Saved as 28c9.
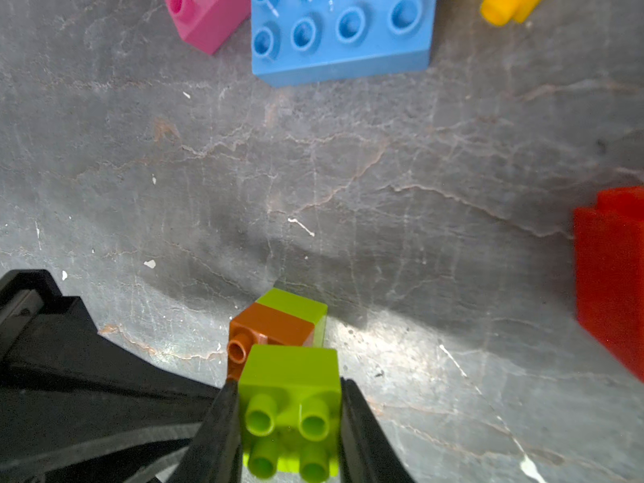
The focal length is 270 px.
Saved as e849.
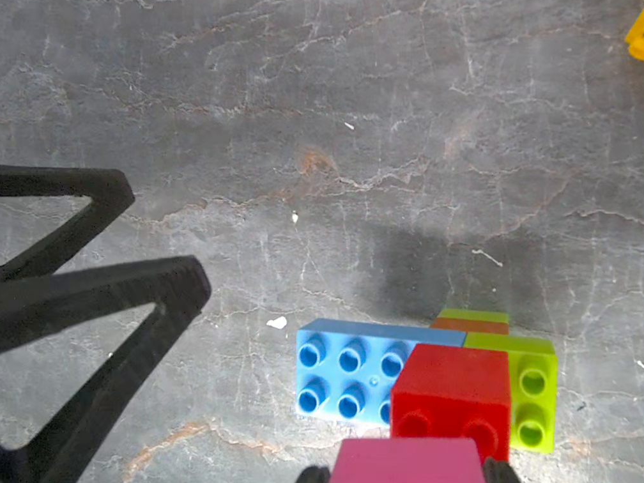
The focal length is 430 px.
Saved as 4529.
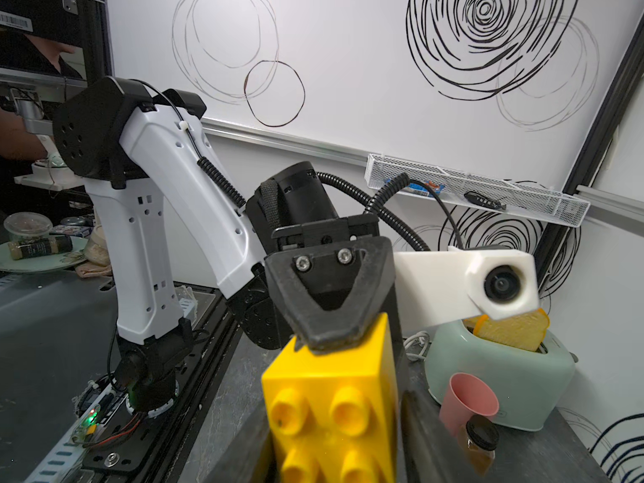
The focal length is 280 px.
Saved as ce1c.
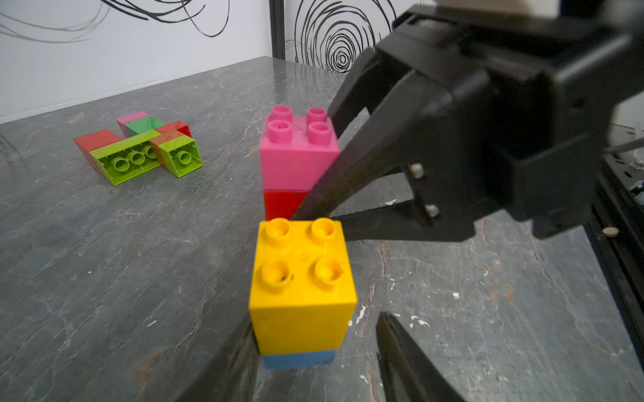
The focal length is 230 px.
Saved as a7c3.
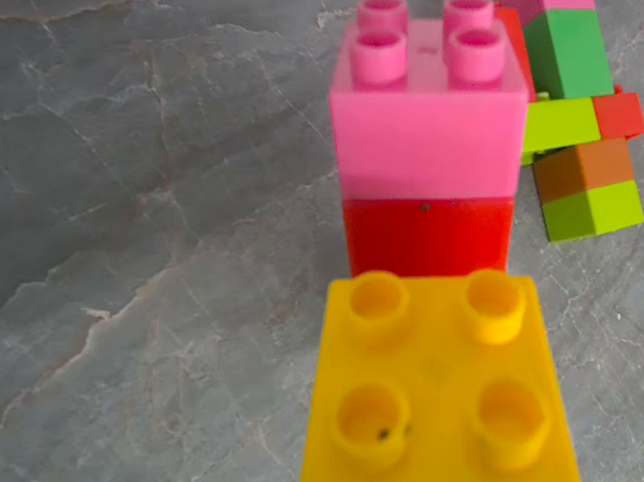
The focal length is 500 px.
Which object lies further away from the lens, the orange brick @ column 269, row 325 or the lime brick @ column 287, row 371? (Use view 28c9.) the orange brick
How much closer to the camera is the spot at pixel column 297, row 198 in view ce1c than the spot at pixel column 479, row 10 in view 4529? 41.6 cm
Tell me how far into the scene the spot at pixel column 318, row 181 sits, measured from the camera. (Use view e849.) ~22.6 cm
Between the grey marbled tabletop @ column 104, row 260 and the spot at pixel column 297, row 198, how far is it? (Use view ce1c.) ~18.2 cm
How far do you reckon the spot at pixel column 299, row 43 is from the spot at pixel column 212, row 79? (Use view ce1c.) ~31.9 cm
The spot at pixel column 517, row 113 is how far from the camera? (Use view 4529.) ~57.1 cm
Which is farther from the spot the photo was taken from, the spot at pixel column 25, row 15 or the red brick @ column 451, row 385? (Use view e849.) the spot at pixel column 25, row 15
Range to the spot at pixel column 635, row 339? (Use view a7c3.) ~23.7 cm
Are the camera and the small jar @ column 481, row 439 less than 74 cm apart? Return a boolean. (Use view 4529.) true
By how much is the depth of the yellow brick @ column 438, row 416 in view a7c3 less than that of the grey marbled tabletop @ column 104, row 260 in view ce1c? 11.6 cm
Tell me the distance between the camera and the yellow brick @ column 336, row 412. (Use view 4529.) ~6.6 cm
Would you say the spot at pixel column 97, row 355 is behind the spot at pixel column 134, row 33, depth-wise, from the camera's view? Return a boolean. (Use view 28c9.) false
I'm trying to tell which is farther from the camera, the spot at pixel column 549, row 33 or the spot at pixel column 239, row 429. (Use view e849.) the spot at pixel column 239, row 429
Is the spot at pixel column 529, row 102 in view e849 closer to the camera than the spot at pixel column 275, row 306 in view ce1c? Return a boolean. false
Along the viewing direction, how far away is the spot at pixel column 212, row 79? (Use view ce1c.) ~50.9 cm
